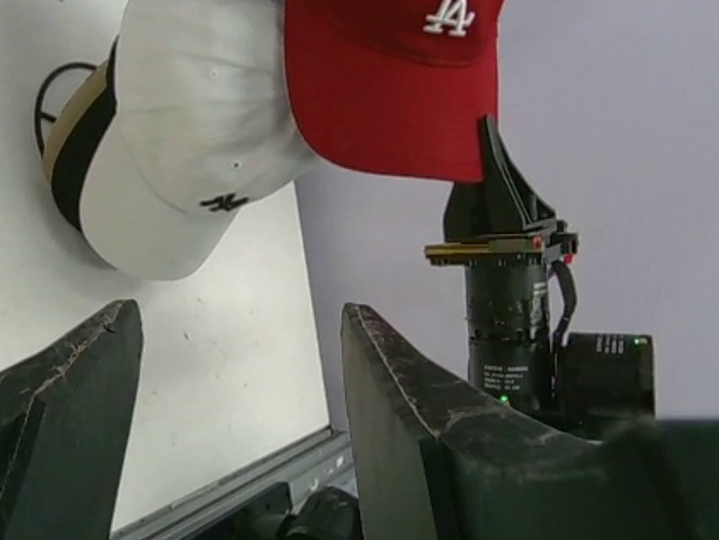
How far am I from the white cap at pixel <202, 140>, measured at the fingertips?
0.321 m
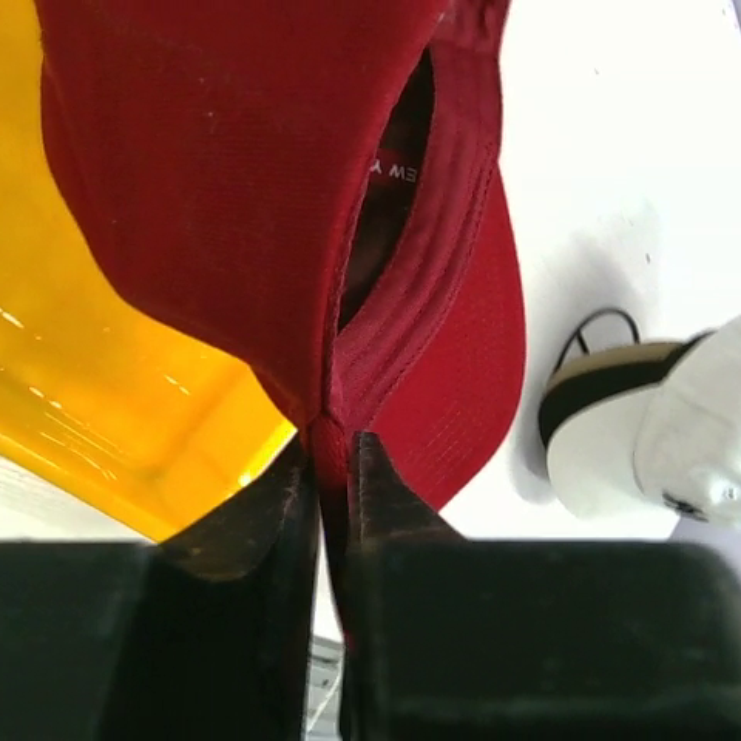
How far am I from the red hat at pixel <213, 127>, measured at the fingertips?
0.076 m
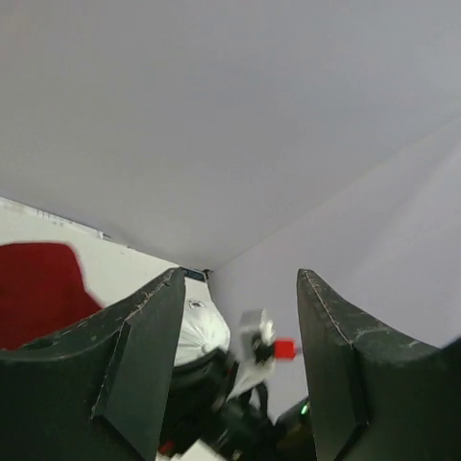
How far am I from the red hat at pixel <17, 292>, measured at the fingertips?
0.295 m
